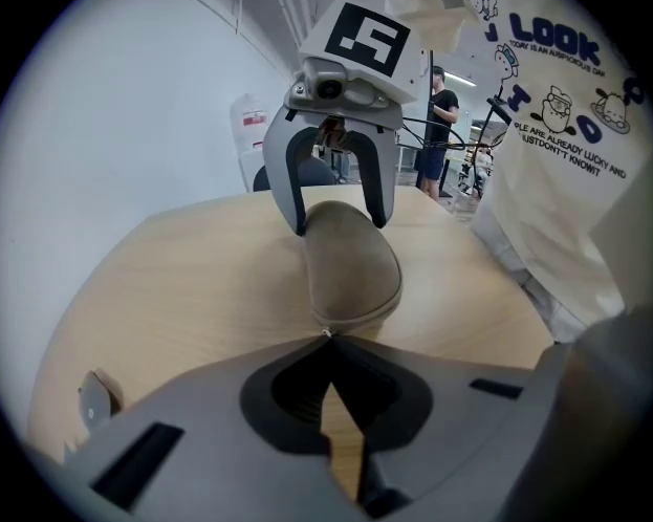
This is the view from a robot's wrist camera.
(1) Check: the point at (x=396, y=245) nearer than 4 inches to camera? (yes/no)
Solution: No
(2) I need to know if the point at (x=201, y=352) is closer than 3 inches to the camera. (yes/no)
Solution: No
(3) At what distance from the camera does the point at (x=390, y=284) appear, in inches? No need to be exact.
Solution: 5 inches
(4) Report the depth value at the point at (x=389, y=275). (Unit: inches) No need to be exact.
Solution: 5 inches
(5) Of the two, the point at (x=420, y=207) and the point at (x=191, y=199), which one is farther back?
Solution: The point at (x=191, y=199)
